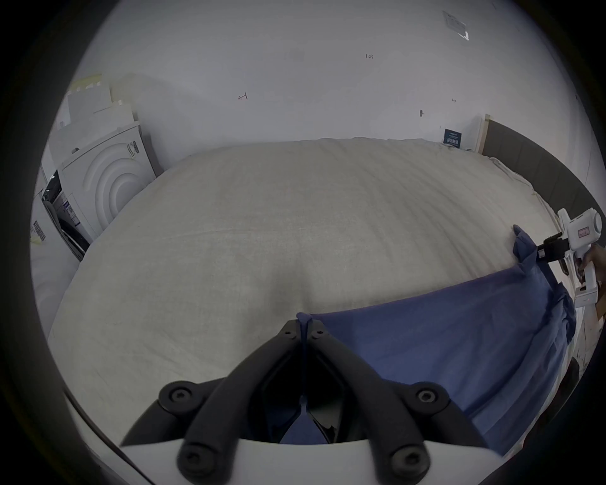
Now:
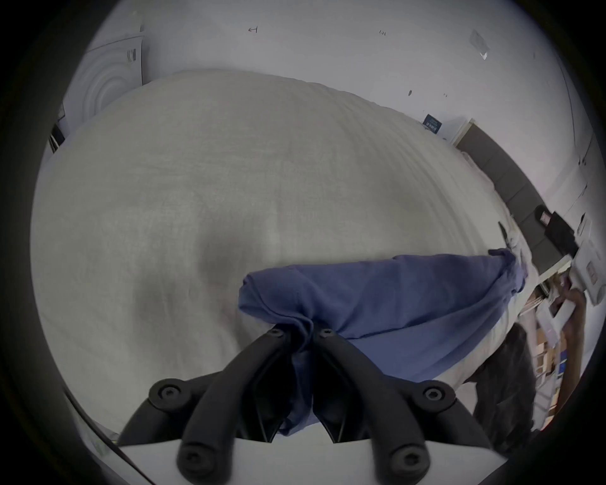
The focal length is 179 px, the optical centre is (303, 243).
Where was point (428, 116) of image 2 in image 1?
[446, 131]
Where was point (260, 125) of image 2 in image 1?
[265, 287]
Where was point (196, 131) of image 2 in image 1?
[198, 310]
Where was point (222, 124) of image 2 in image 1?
[223, 294]
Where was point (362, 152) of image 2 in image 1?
[397, 281]
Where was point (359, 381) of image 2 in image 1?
on the gripper
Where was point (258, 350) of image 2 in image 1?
on the gripper
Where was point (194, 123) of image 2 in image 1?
[195, 293]
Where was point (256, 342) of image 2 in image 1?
on the gripper
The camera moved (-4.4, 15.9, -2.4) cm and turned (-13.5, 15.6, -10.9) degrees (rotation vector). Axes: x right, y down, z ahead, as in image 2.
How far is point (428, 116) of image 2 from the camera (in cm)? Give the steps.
Match in image 1: (446, 131)
Lens distortion: too large to triangulate
Depth by eye ~ 85.5 cm
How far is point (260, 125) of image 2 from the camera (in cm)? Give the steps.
Match in image 1: (265, 287)
Lens distortion: too large to triangulate
Depth by eye ~ 21.7 cm
